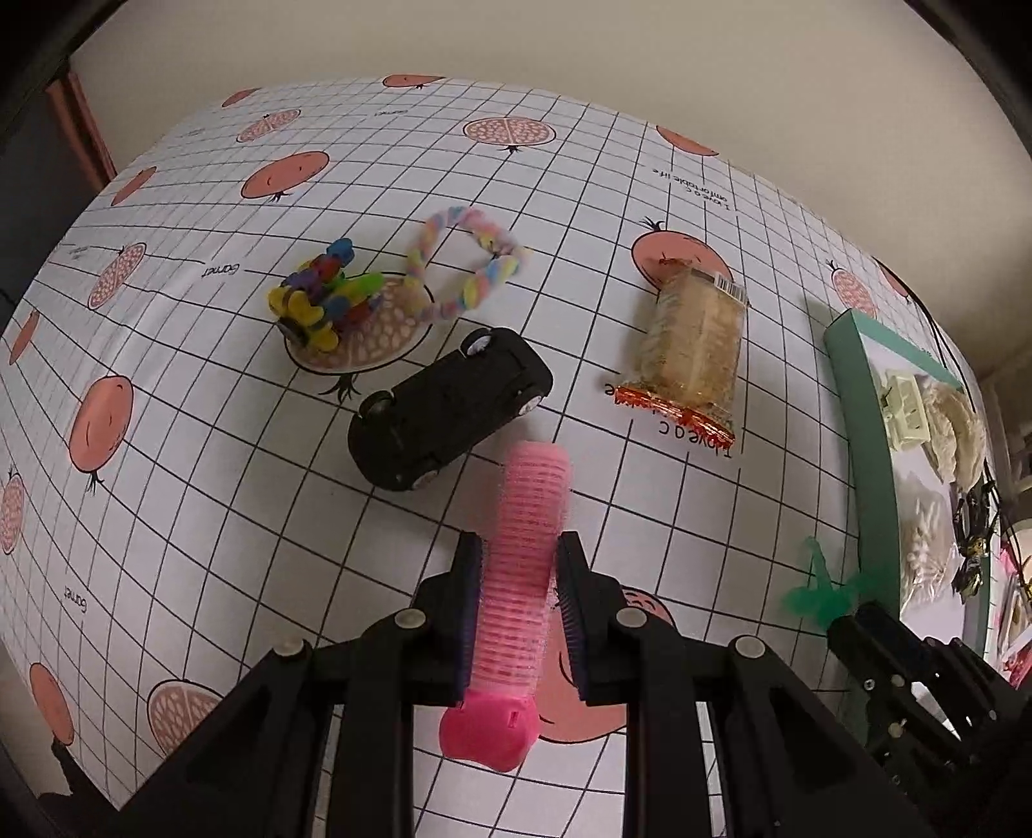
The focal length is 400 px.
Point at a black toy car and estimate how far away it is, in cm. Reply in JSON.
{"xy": [403, 434], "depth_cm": 12.8}
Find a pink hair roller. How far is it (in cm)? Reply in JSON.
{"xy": [496, 726], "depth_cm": 9.4}
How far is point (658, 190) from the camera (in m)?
0.231
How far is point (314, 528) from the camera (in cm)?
13.7
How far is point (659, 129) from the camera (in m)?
0.274
